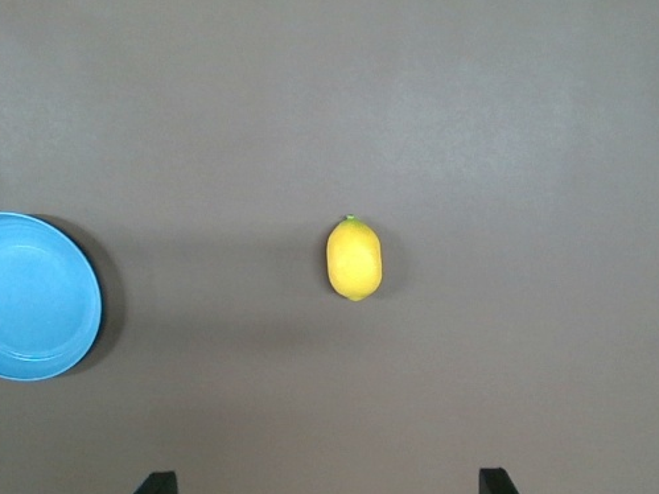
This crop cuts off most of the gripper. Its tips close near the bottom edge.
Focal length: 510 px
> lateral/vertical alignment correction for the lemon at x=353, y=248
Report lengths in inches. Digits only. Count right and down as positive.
0.1, -2.3
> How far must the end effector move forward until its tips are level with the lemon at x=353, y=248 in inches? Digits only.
14.8
